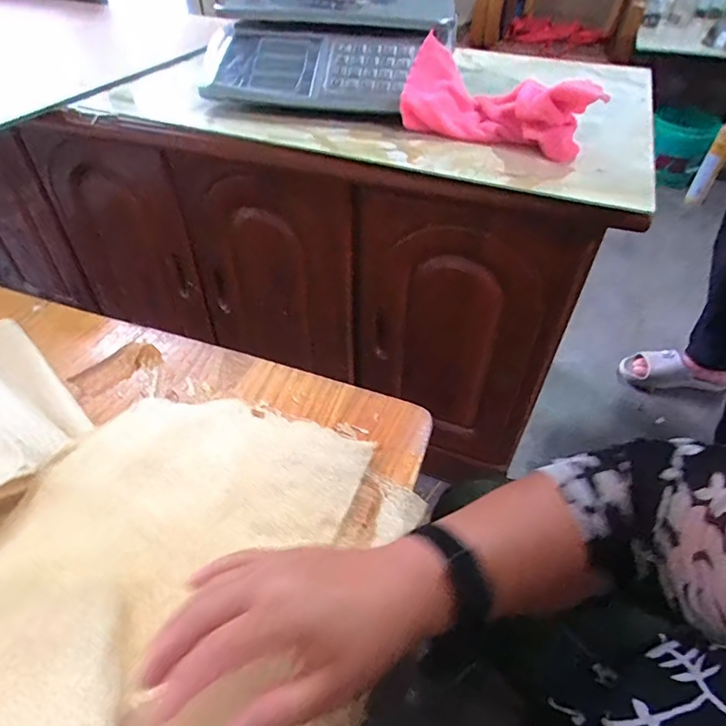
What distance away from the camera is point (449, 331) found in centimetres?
84.2

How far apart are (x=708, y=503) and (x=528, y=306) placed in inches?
19.85

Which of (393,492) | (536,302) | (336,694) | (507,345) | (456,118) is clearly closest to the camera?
(336,694)

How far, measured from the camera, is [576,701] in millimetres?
450

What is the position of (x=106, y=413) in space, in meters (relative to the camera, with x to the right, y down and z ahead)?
(-0.281, 0.056, 0.530)

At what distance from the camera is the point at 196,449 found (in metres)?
0.48

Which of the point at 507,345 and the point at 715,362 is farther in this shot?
the point at 715,362

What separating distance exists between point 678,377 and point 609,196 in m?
1.19

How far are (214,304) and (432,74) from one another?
591mm

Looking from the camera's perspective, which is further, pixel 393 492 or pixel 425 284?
pixel 425 284

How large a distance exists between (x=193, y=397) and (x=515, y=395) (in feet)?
1.96

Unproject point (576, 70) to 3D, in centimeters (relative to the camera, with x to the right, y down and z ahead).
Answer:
(59.6, -81.5, 135.1)

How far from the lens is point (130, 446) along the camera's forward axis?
489 millimetres

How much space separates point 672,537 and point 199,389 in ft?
1.53

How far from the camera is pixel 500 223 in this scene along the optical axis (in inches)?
24.58

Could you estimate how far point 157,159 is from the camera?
0.78 metres

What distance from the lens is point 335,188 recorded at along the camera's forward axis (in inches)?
27.33

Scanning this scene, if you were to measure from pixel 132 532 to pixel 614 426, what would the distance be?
1.30 m

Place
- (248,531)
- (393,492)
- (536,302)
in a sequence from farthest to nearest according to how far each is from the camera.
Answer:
(536,302) > (393,492) > (248,531)

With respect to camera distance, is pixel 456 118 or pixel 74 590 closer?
pixel 74 590

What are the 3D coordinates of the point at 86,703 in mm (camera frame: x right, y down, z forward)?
(-173, 214, 304)

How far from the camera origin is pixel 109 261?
1.03 meters

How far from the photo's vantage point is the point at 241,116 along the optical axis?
68.8 cm
